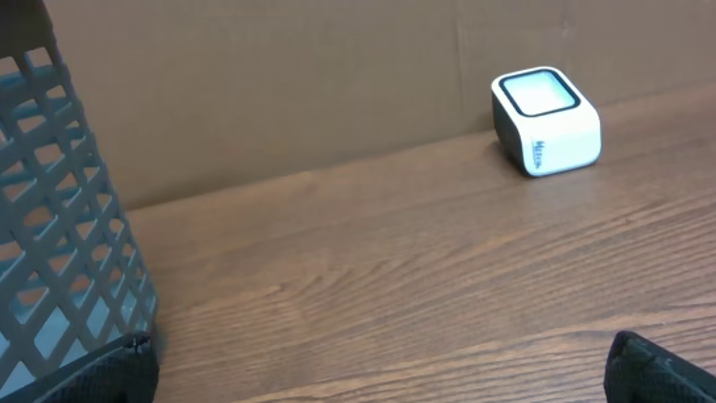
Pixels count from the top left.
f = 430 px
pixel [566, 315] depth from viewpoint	30.0 centimetres.
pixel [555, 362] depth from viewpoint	27.0 centimetres.
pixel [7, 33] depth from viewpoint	23.0 centimetres.
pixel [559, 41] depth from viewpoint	56.7 centimetres.
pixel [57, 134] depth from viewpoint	25.9 centimetres.
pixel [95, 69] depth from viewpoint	56.8 centimetres.
